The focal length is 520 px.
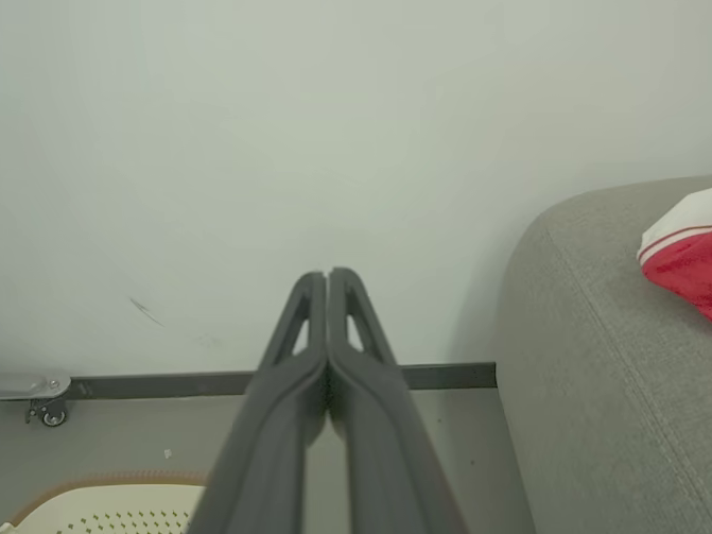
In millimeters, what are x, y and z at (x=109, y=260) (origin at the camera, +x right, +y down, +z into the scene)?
(-340, -9, 693)

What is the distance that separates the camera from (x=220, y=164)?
2.014 feet

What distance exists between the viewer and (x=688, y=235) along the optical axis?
1.133ft

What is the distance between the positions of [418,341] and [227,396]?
31.2cm

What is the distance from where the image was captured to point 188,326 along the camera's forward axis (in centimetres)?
74.7

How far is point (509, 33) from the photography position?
0.527 metres

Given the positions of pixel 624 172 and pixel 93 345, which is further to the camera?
pixel 93 345

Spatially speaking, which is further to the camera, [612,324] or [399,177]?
[399,177]

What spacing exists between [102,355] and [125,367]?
0.041m

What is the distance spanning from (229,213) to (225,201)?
0.017 m

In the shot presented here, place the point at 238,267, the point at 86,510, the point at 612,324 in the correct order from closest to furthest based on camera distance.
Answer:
the point at 612,324
the point at 86,510
the point at 238,267

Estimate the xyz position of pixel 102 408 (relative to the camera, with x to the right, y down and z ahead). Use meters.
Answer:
(-0.413, 0.231, 0.814)

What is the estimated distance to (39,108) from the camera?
1.925 feet

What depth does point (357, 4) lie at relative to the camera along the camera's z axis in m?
0.518

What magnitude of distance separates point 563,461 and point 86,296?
25.41 inches

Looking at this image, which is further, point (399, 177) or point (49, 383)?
point (49, 383)

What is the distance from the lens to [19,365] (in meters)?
0.800

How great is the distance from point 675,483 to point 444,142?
1.313ft

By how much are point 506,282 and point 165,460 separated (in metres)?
0.516

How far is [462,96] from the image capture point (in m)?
0.561

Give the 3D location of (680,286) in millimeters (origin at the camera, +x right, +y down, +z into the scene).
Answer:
(193, 12, 333)

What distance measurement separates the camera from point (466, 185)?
61.3 centimetres

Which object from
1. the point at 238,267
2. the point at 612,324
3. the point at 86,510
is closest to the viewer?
the point at 612,324
